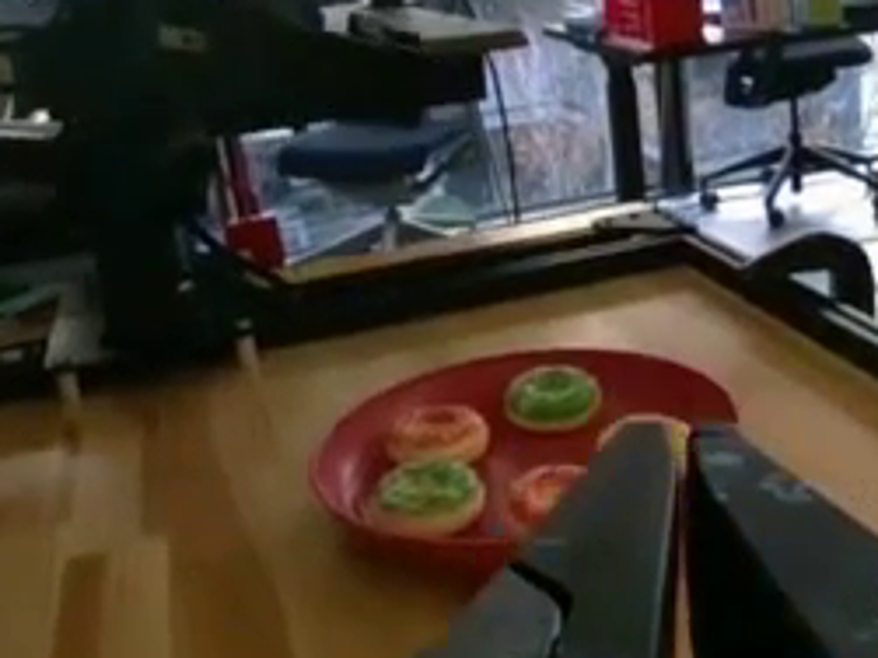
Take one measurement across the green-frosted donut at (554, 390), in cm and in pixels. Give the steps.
True span ≈ 4.6 cm
Edge pixels: (508, 399), (599, 399)
Span in pixels = 599 − 508 = 91 px
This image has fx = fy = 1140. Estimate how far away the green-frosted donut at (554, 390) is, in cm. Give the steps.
Depth = focal length × true span ÷ span in pixels = 1140 × 4.6 ÷ 91 = 57.6 cm
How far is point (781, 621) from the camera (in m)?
0.070
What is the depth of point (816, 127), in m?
3.699
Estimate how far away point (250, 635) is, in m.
0.435
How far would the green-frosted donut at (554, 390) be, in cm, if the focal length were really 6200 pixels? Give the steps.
Depth = focal length × true span ÷ span in pixels = 6200 × 4.6 ÷ 91 = 313.4 cm
